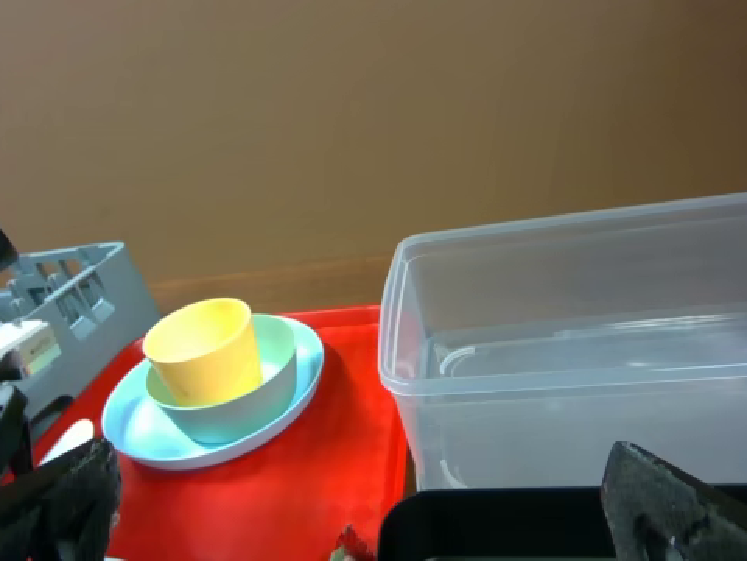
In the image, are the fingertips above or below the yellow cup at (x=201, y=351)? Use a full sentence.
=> The fingertips appear below the yellow cup at (x=201, y=351) in the image.
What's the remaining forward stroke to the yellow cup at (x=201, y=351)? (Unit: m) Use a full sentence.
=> Looking down the gripper's axis, the fingertips are behind the yellow cup at (x=201, y=351) by 0.221 m.
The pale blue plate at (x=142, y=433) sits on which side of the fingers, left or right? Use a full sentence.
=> The side of the gripper that the pale blue plate at (x=142, y=433) is on is the left.
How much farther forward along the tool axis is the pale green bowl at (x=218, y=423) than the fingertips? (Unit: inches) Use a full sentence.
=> Along the gripper's pointing direction, the pale green bowl at (x=218, y=423) lies ahead of the fingertips by 8.0 in.
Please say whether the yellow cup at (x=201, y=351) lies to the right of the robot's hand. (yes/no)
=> No.
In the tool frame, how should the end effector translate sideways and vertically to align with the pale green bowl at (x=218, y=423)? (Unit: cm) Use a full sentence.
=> It's 9.9 cm left and 16.3 cm down in the gripper's frame.
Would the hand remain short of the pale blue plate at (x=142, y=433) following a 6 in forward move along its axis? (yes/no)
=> Yes.
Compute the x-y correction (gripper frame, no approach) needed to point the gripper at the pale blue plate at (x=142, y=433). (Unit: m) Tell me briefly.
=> Move the gripper 0.172 m left and 0.201 m down.
